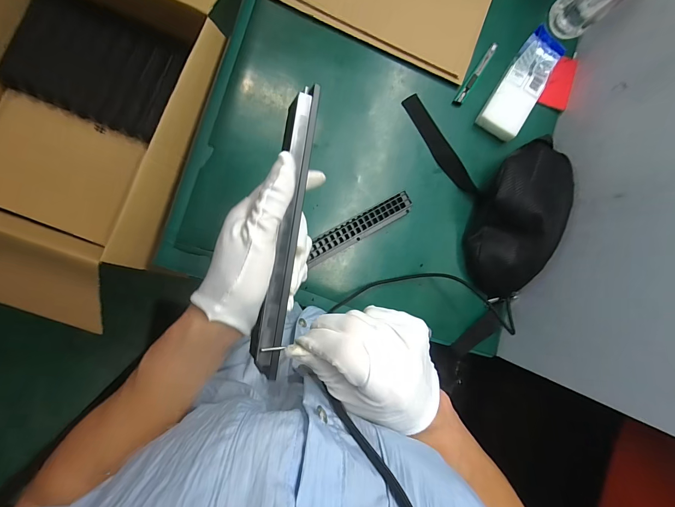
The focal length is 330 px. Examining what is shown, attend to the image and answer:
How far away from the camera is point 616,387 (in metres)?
0.425

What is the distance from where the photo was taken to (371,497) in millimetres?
181

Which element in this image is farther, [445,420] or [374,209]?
[374,209]

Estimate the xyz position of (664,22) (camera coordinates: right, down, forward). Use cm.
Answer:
(45.6, -32.2, 45.9)

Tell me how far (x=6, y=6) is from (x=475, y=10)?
92.2 centimetres

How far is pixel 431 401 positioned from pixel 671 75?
20.81 inches

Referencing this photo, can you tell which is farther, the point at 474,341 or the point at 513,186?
the point at 474,341

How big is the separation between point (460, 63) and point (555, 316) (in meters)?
0.462

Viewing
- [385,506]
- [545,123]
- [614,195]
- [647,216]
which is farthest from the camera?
[545,123]

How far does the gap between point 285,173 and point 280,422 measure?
166 mm

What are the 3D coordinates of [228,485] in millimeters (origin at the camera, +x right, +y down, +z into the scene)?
(-54, 115, 163)

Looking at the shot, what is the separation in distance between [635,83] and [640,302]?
32.4 centimetres

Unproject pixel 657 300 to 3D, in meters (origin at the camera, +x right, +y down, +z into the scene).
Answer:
(0.371, 0.054, 0.382)

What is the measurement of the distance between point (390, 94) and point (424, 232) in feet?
0.832

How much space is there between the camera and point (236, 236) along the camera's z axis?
23.2 cm

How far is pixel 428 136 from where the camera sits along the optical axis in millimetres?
587

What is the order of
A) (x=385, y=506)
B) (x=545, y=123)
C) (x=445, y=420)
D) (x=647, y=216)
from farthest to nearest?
1. (x=545, y=123)
2. (x=647, y=216)
3. (x=445, y=420)
4. (x=385, y=506)

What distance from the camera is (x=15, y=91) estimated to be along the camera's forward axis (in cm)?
70.1

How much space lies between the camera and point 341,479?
0.182 meters

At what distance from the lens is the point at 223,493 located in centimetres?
16.0

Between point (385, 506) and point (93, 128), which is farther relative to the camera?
point (93, 128)

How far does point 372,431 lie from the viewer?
222mm

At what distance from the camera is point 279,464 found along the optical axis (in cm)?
17.7
